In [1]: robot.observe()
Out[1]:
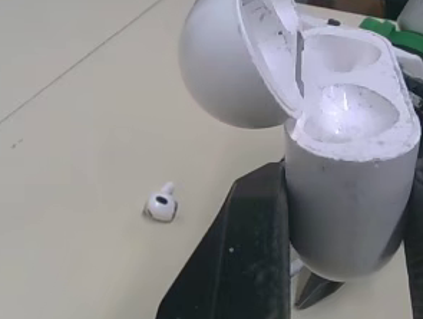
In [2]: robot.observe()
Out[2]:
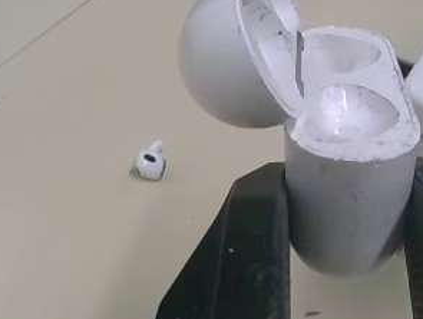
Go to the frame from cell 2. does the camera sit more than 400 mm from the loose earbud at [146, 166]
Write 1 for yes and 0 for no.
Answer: 0
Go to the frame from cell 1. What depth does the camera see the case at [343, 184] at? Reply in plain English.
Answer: 77 mm.
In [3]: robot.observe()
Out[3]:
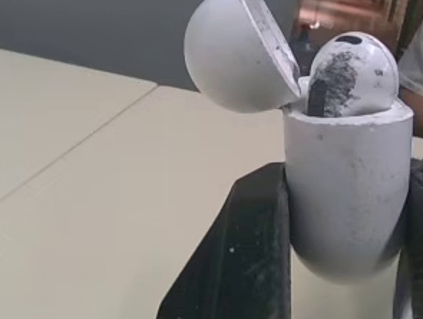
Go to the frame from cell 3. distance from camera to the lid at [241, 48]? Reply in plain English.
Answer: It's roughly 80 mm from the lens.
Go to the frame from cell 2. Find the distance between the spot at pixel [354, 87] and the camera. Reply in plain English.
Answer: Around 87 mm.
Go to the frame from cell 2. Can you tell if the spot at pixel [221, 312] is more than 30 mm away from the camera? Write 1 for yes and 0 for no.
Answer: 1
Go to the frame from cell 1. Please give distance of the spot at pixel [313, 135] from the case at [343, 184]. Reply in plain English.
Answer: Around 9 mm.
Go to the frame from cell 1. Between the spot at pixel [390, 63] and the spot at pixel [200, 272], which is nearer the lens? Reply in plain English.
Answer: The spot at pixel [200, 272], I think.
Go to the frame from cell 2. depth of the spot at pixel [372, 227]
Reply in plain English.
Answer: Roughly 82 mm.
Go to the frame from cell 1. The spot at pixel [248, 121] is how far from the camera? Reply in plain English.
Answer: Around 93 mm.
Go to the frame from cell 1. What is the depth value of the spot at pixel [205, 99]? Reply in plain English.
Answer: 93 mm, roughly.
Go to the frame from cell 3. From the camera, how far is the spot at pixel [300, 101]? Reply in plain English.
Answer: 84 mm.
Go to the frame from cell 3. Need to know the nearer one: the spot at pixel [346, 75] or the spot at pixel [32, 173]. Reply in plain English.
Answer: The spot at pixel [346, 75] is in front.
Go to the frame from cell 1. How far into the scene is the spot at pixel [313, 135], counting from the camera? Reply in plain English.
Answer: That's 82 mm.
